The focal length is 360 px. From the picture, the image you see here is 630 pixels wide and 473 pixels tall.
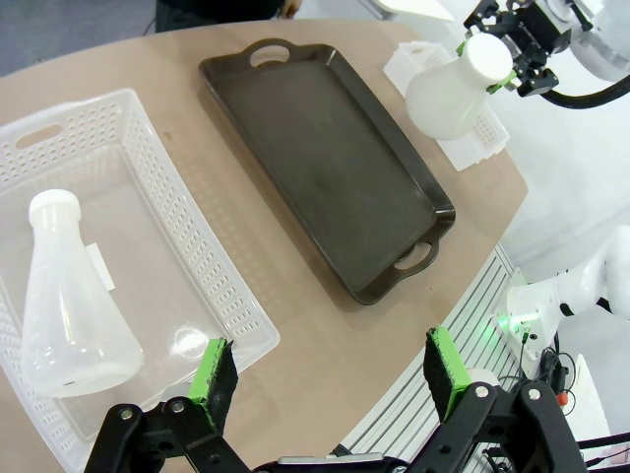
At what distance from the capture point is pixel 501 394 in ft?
0.316

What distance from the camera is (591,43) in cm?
32.2

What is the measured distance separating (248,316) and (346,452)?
1.159ft

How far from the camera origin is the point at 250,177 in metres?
0.424

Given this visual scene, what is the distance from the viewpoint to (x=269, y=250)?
0.402 m

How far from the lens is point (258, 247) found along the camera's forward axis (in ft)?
1.302

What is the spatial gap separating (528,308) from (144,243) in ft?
2.823

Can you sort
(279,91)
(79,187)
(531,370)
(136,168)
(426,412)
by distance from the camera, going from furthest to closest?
1. (531,370)
2. (426,412)
3. (279,91)
4. (136,168)
5. (79,187)

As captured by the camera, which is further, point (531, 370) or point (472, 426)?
point (531, 370)

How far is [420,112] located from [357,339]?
0.943 feet

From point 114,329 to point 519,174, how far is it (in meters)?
0.976

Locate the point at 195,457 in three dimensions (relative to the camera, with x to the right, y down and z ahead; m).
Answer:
(-0.031, 0.057, 0.078)

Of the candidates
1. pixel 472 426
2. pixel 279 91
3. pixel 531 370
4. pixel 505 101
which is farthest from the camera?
pixel 505 101

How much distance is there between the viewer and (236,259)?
1.240 feet

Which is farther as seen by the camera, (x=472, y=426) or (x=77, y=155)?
(x=77, y=155)

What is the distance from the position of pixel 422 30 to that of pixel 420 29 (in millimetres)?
13

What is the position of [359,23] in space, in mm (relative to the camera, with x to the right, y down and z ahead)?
(107, -514, 728)

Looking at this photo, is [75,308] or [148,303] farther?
[148,303]

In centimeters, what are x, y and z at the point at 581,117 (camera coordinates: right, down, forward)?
(109.2, -50.6, 110.6)

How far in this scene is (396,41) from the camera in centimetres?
78.1

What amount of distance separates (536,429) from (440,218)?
1.730 ft

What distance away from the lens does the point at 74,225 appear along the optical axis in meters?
0.263

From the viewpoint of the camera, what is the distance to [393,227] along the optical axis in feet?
1.692
